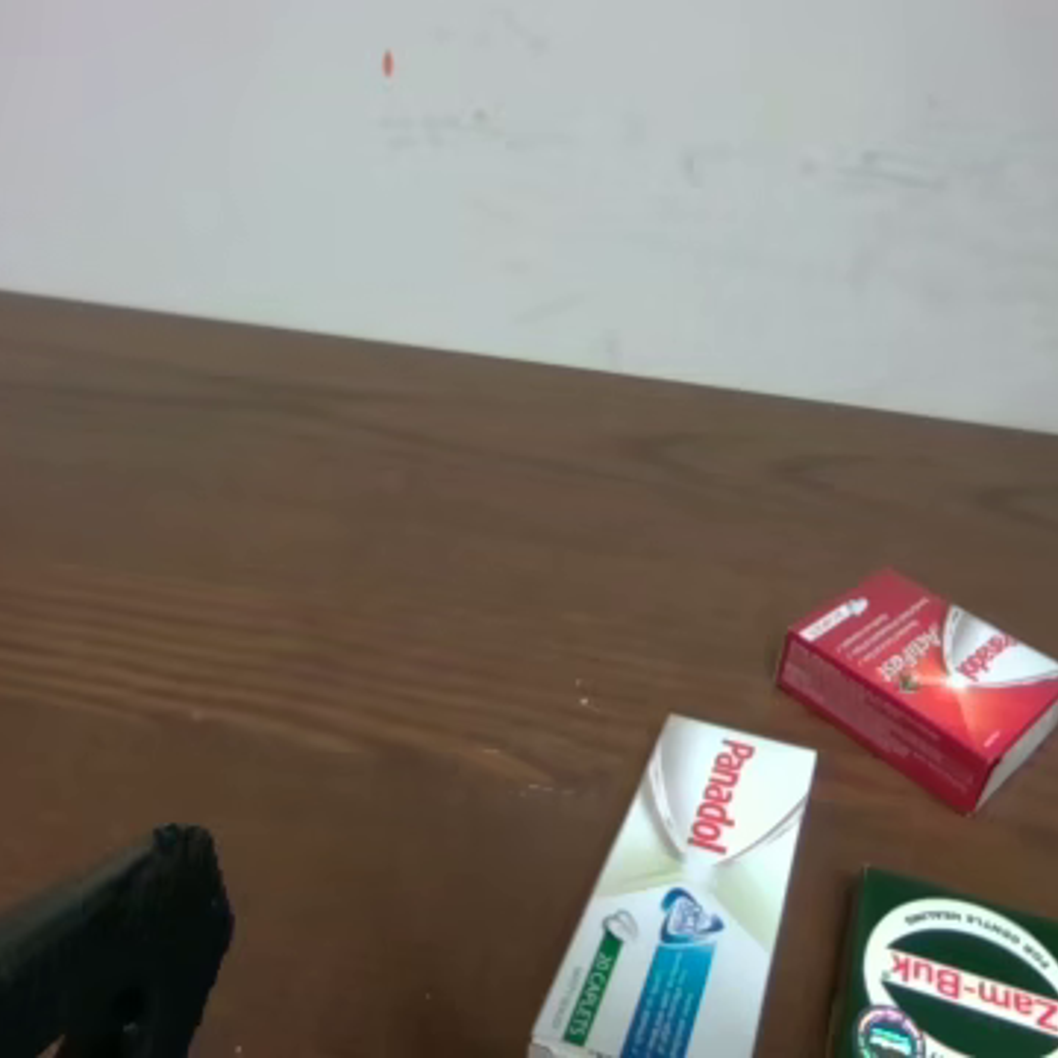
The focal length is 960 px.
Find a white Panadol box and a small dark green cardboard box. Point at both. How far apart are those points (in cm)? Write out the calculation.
White Panadol box: pixel (656, 997), depth ≈ 23.1 cm
Small dark green cardboard box: pixel (971, 983), depth ≈ 24.6 cm
Offset in the image plane ≈ 8.2 cm
Depth offset = 24.6 - 23.1 = 1.5 cm
Straight-line distance = √(offset in the image plane² + depth offset²) = √(8.2² + 1.5²) = 8.3 cm
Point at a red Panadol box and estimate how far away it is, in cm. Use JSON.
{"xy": [912, 674], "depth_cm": 34.3}
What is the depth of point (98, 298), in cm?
61.7
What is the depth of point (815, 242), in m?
0.56
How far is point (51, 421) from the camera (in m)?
0.49
